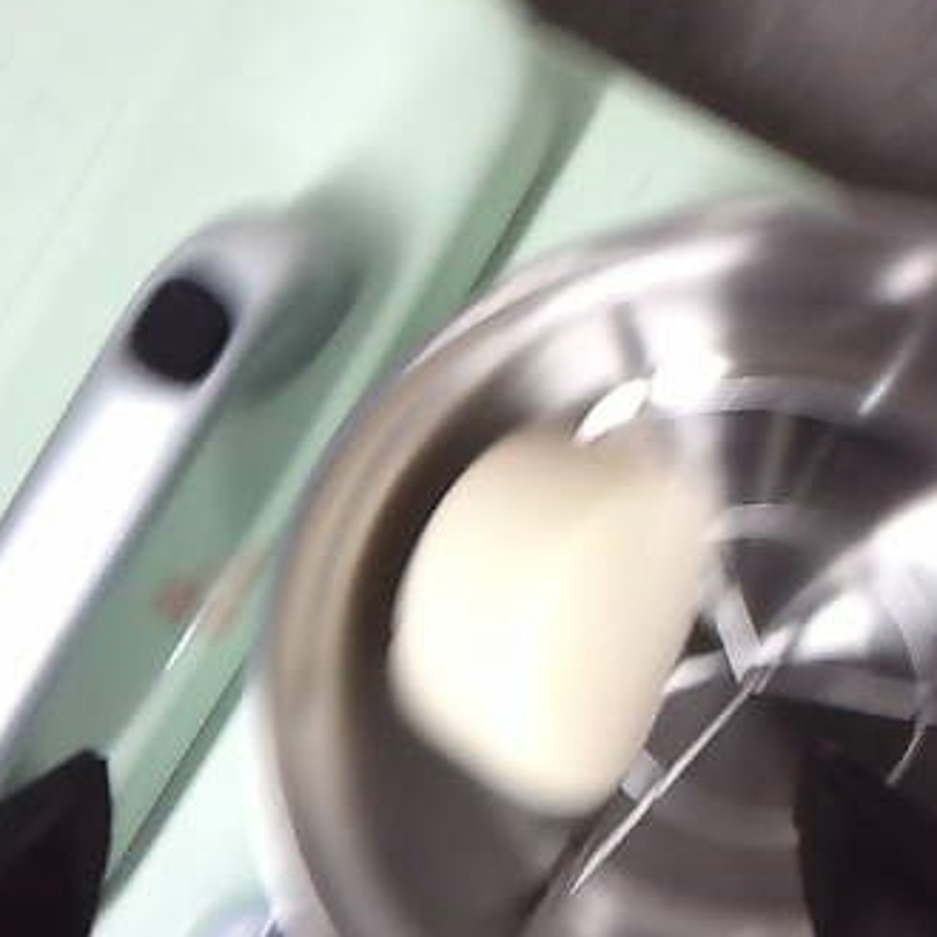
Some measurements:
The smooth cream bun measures 0.047 m across.
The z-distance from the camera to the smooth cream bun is 0.203 m.
